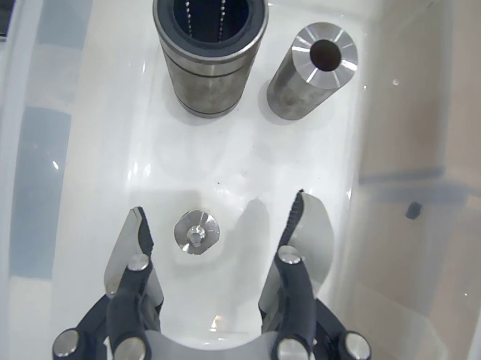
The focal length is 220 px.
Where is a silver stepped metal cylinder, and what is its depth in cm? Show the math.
Pixel: (320, 60)
Edge pixels: (284, 57), (339, 88)
Span in pixels = √((339 − 284)² + (88 − 57)²) = 63 px
True span ≈ 3.6 cm
Distance = focal length × true span ÷ span in pixels = 220 × 3.6 ÷ 63 = 12.6 cm
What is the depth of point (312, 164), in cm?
17.0
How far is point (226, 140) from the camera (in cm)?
16.5
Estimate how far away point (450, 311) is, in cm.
9.1
